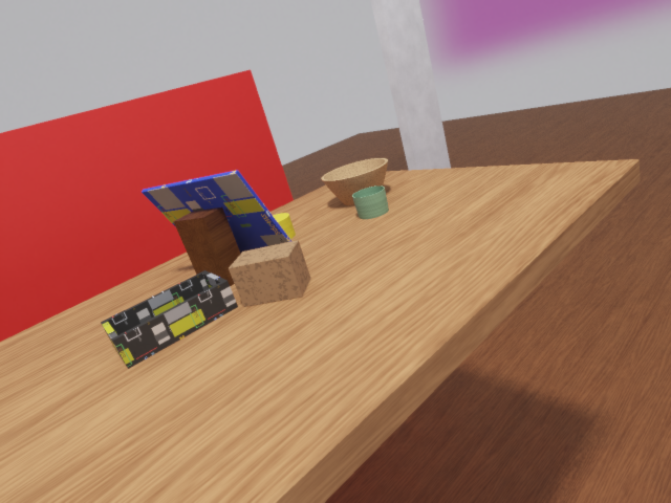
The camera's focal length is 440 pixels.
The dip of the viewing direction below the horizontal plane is 21 degrees.
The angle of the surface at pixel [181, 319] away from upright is 0 degrees.
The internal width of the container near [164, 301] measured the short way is 0.052 m.
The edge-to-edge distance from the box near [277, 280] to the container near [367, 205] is 0.164 m.
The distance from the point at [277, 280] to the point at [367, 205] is 0.209 m.
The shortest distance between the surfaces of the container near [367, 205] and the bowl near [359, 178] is 0.021 m.
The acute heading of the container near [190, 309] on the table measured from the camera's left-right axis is 38 degrees.
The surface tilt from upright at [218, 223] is 0 degrees.
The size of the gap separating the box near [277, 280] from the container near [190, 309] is 0.008 m.
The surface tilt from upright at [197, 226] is 0 degrees.
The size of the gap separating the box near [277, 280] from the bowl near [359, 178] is 0.215 m.
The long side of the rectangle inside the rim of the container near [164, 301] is 0.104 m.
